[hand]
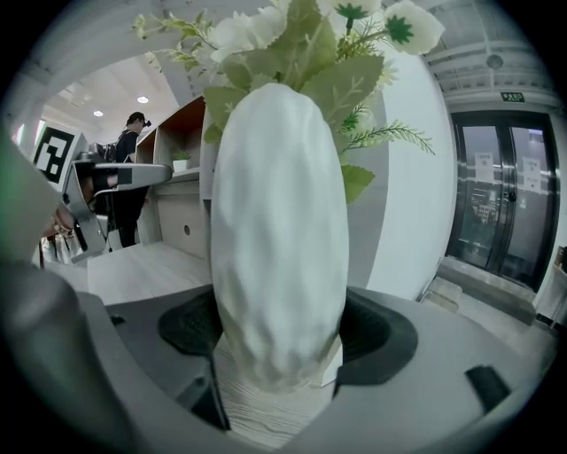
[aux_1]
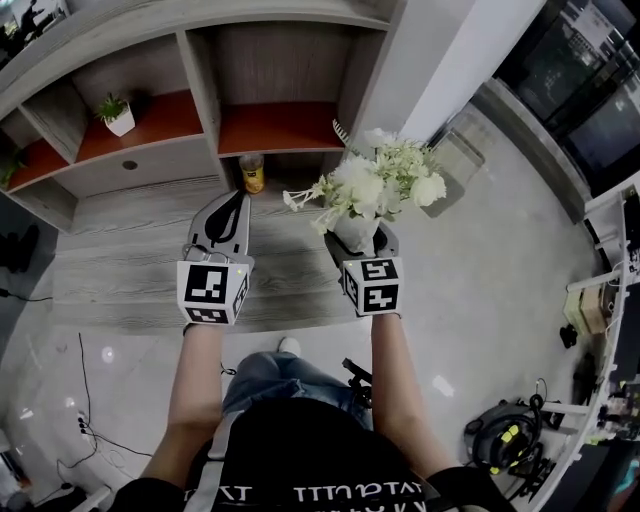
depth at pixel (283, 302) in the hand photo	4.9 centimeters.
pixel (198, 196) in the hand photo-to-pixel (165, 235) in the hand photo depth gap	15.8 centimeters.
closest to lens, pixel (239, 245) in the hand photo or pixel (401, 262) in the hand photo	Pixel (239, 245) in the hand photo.
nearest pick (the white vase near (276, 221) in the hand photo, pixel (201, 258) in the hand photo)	The white vase near (276, 221) in the hand photo.
